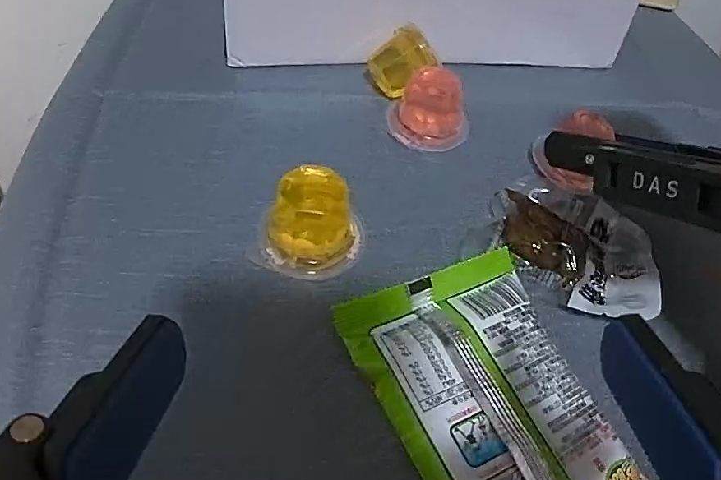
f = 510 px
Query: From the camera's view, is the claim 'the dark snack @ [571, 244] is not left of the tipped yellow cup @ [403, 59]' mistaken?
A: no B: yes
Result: A
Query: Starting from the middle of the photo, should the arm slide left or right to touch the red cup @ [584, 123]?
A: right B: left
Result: A
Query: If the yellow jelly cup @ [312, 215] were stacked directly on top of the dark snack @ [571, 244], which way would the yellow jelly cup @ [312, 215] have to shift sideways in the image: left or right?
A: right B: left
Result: A
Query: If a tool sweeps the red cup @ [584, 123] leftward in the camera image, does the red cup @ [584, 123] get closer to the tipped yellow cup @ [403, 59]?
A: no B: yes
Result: B
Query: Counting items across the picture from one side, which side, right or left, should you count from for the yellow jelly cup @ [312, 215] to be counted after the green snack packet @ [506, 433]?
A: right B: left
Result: A
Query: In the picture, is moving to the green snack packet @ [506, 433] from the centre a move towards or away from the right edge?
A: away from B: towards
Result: B
